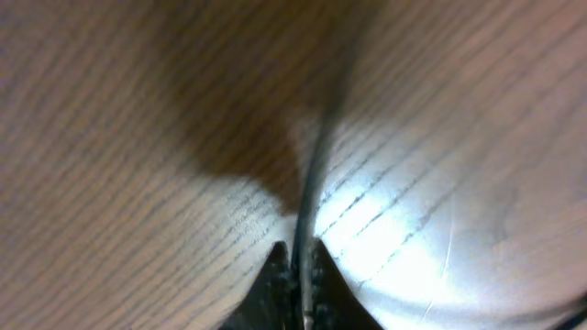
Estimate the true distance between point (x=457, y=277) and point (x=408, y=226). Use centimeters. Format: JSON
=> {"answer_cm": 3.4}
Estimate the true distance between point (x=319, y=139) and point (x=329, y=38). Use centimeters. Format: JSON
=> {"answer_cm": 3.2}
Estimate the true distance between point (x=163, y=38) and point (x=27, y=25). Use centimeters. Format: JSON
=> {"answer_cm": 4.0}
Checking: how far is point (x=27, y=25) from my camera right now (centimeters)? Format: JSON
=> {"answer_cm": 8.8}
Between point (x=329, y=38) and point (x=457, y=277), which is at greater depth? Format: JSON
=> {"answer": "point (x=457, y=277)"}
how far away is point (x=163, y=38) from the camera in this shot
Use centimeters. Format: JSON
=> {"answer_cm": 8.9}
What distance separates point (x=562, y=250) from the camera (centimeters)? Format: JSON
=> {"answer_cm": 11.6}
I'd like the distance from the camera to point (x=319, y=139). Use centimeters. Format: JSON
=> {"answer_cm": 10.0}
